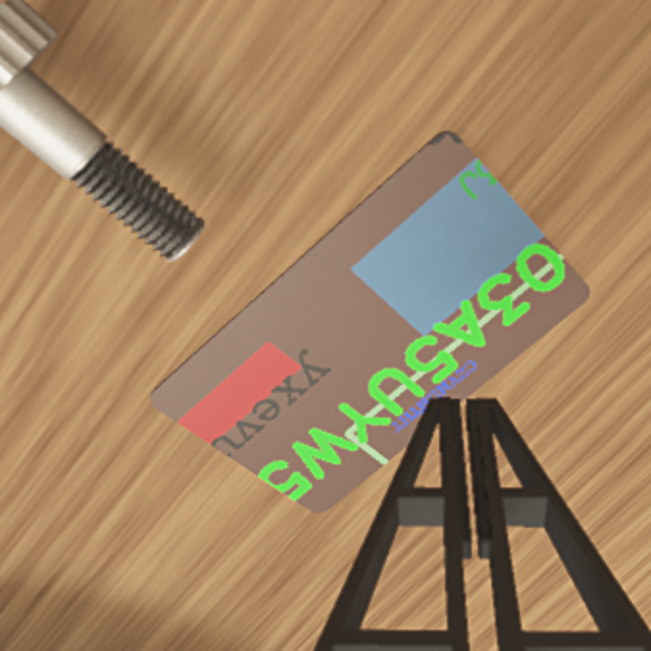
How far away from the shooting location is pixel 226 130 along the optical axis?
13.6 cm

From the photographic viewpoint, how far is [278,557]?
0.638 feet

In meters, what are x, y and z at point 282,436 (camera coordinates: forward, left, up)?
(0.173, 0.010, -0.025)

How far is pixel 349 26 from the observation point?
12.8 cm

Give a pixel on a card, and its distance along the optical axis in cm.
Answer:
(376, 328), 16.1 cm

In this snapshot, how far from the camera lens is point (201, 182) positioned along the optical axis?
14.1 cm

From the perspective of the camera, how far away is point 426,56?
132 millimetres

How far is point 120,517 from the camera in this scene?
18.2 centimetres

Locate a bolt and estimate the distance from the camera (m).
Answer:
(45, 124), 0.117 m

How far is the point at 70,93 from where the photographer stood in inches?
5.15

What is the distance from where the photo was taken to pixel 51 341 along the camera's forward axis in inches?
6.13

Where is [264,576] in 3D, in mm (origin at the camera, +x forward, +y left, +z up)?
(198, 15, -64)
